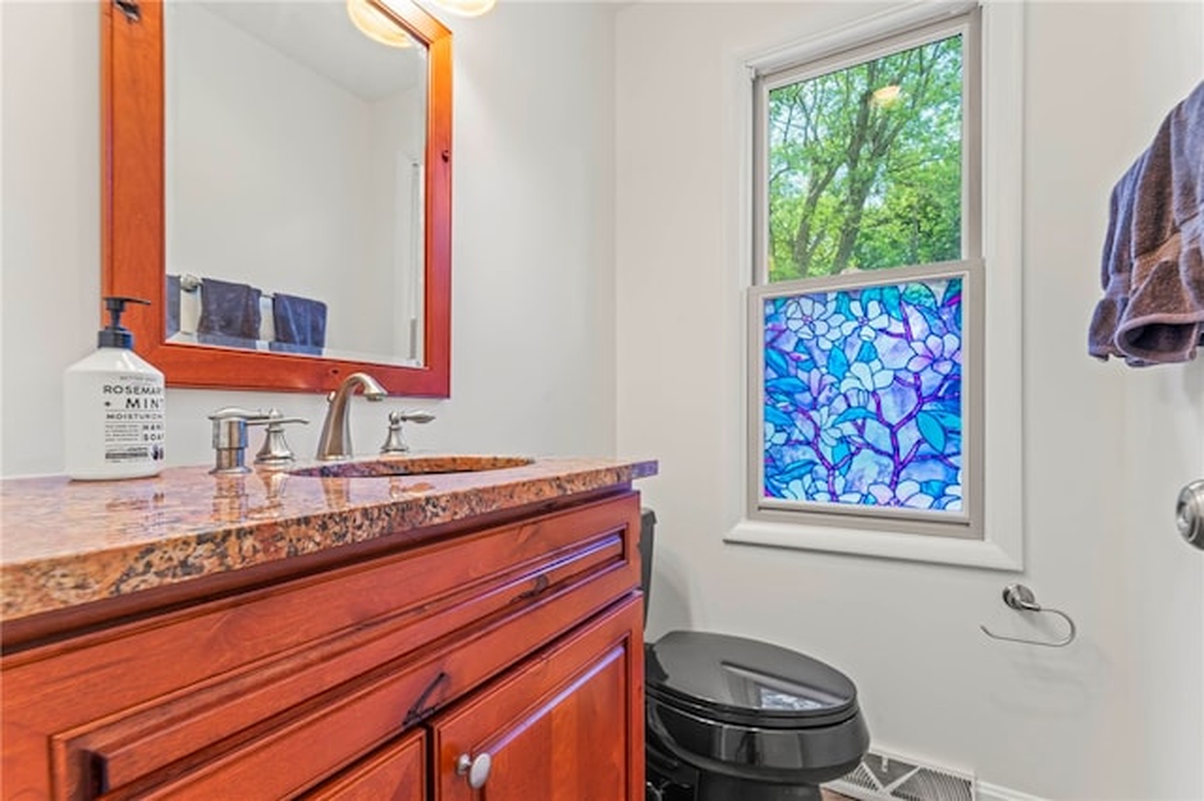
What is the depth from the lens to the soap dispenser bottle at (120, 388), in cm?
64.2
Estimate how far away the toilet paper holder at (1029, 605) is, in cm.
132.6
